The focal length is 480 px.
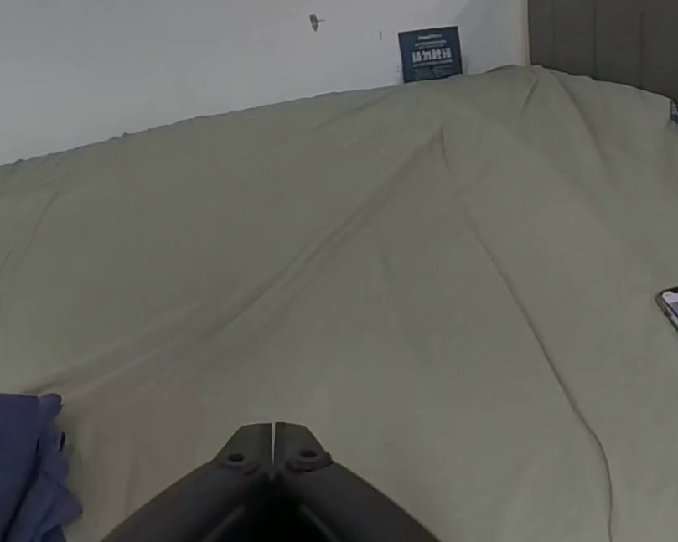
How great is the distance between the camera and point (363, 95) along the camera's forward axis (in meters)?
1.046

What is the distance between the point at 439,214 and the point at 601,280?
0.205m

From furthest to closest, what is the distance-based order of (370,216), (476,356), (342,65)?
(342,65) → (370,216) → (476,356)

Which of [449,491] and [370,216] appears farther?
[370,216]

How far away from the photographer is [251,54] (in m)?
1.129

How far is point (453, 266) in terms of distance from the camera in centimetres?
47.2

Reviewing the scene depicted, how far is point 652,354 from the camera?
34.2 cm

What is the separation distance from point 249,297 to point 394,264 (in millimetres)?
150

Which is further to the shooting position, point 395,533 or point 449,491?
point 449,491

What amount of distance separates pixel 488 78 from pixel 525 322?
32.83 inches

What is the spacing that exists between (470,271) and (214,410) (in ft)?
0.894

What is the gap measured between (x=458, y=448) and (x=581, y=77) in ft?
2.961

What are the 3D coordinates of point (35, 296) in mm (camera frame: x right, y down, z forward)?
(-360, 37, 492)

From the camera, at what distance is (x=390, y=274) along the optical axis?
0.472 m

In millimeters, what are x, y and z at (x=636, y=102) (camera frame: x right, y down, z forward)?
(530, -277, 703)

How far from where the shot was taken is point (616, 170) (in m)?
0.573

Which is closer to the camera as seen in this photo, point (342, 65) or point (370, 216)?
point (370, 216)

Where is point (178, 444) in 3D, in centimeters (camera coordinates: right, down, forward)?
(-11.4, 13.0, 32.4)

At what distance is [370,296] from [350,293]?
20 mm

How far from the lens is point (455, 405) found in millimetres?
337

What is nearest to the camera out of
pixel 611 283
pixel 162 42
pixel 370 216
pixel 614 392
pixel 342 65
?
pixel 614 392

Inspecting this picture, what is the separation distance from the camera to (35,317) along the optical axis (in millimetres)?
457

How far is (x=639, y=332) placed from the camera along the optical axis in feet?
1.192
